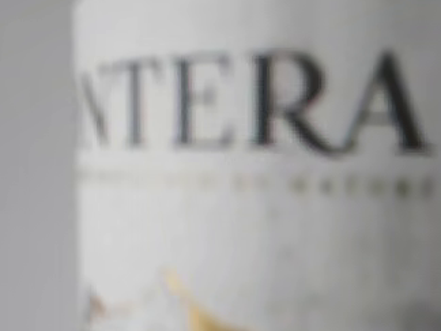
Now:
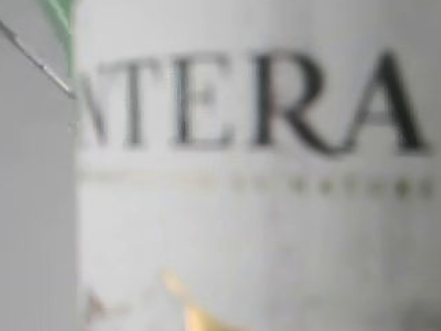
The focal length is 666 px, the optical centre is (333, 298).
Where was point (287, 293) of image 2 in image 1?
moved
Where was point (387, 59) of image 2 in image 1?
moved
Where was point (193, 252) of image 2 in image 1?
moved
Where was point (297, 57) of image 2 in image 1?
moved
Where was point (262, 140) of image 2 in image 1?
moved
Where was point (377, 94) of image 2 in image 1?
moved
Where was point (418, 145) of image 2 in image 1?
moved
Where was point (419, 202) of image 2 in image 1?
moved
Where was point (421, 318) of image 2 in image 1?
moved
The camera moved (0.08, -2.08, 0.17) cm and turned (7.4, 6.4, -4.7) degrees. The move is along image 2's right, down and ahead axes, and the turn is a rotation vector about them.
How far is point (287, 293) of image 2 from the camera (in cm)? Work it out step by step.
Match in image 1: it moved, so can't triangulate
Depth ≈ 6.1 cm
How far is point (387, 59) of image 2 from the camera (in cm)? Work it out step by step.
Match in image 1: it moved, so can't triangulate
Depth ≈ 5.8 cm
